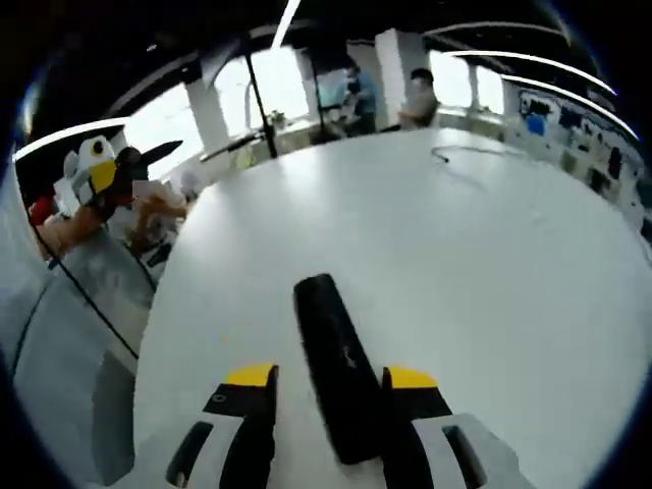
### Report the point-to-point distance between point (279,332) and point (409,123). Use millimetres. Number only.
2172

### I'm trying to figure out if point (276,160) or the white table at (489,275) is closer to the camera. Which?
white table at (489,275)

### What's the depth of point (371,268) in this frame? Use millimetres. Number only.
205

